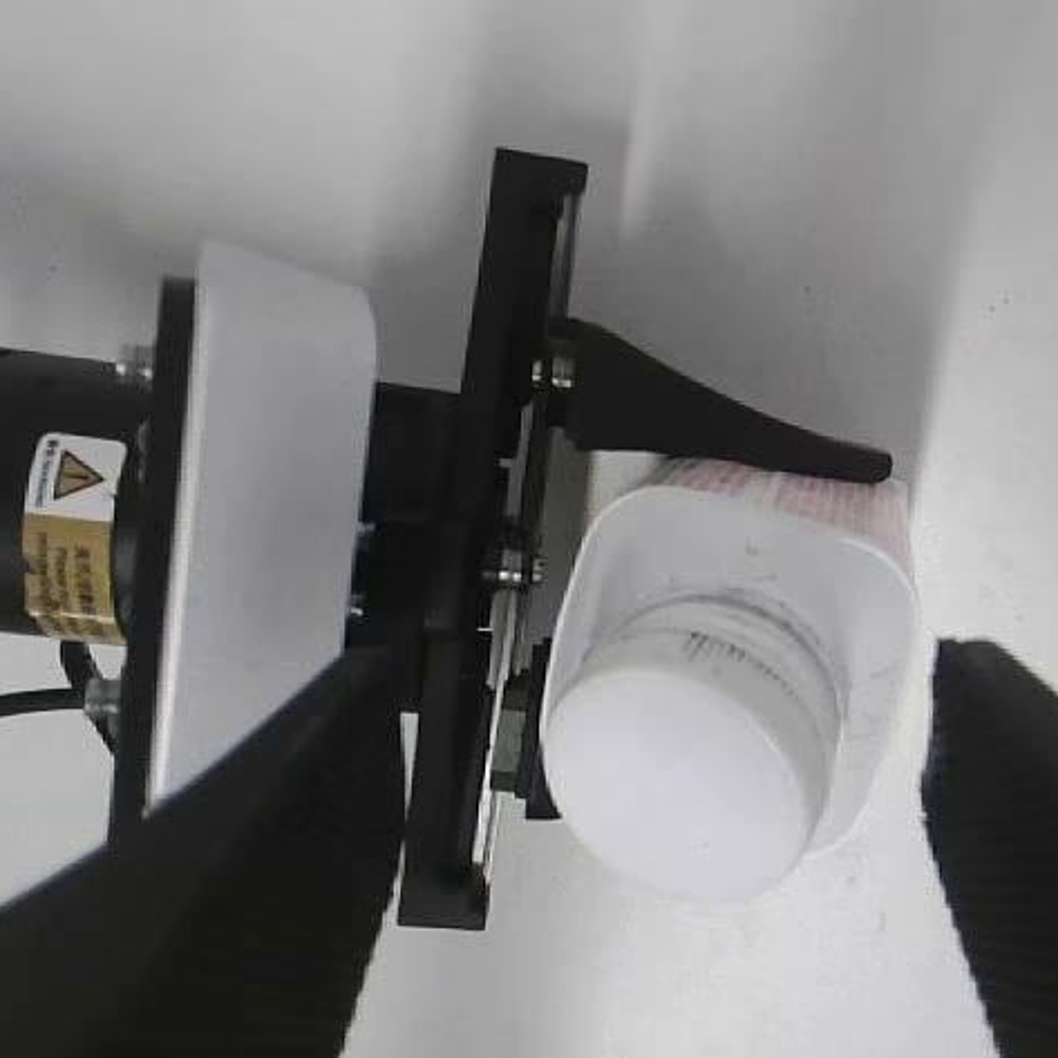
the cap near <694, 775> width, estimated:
3.7 centimetres
